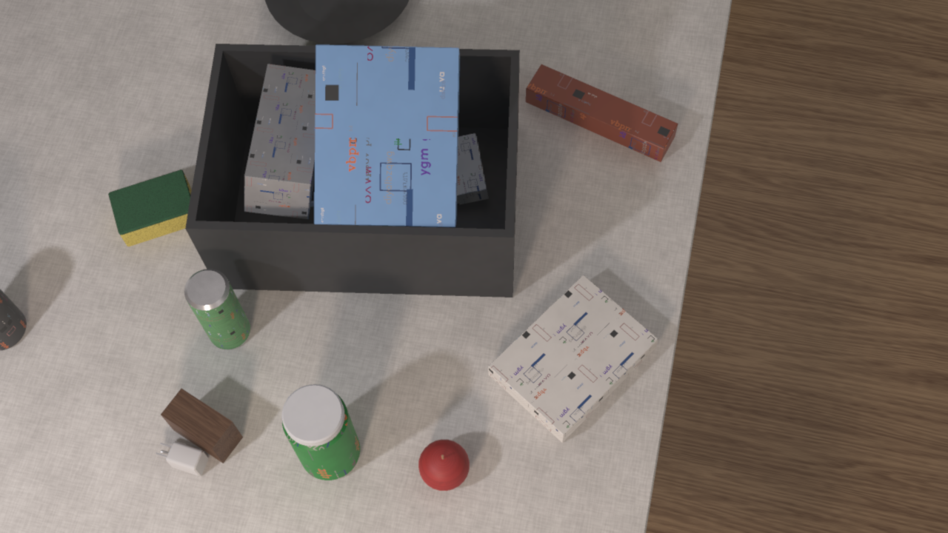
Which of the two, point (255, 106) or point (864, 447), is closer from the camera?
point (255, 106)

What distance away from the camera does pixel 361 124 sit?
1.363 metres

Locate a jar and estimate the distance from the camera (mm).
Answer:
(321,431), 1289 mm

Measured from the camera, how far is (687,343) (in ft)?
6.988

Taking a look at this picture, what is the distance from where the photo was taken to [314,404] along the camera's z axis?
1.303 m

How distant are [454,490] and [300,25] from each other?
704 mm

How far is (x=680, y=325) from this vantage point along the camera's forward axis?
7.037 ft

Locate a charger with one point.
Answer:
(185, 458)

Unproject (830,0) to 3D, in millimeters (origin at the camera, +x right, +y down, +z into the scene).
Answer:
(733, -547, 2445)

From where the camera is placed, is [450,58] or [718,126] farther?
[718,126]

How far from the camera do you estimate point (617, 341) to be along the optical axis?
145.2cm

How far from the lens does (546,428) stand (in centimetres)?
144.0

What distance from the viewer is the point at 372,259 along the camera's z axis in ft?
4.692

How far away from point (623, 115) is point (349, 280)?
429 millimetres

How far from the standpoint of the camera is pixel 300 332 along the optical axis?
150.1cm

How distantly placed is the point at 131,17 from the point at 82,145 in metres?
0.218

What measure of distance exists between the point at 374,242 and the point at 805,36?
1.360 meters

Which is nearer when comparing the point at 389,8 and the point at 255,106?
the point at 255,106

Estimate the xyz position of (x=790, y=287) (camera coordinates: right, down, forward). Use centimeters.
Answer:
(57.8, 3.9, 217.2)
